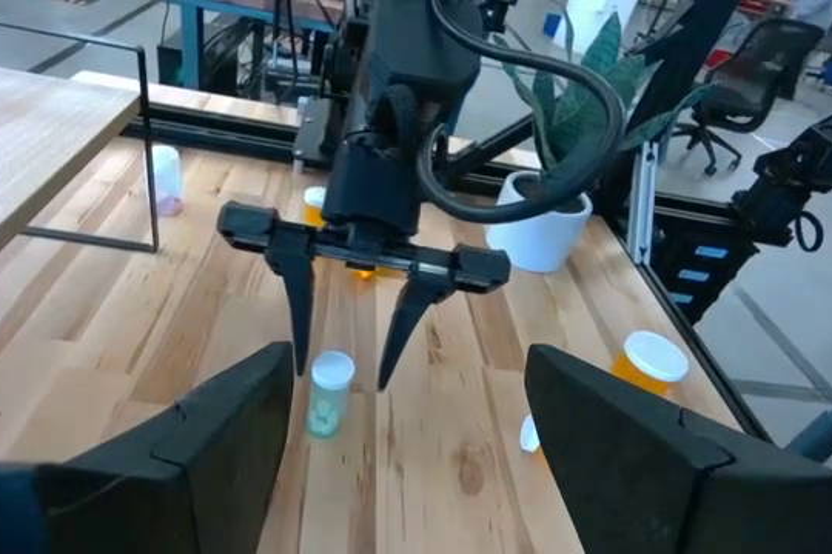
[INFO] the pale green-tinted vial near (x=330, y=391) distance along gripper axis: 0.171 m
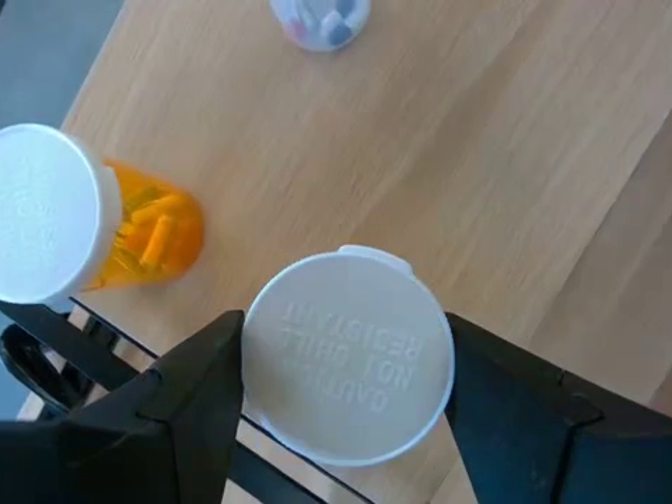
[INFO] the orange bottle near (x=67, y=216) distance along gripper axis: 0.006 m
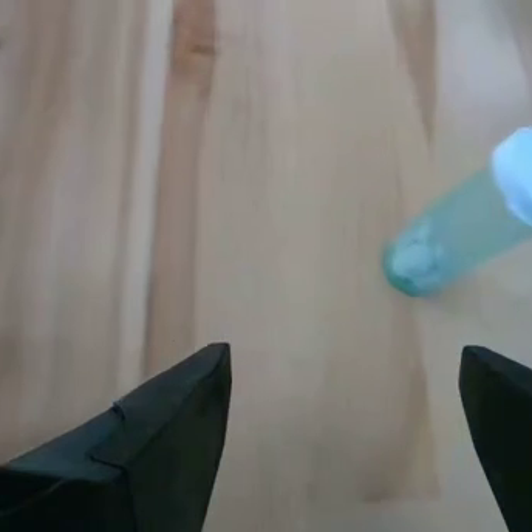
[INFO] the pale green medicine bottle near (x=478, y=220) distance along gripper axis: 0.046 m
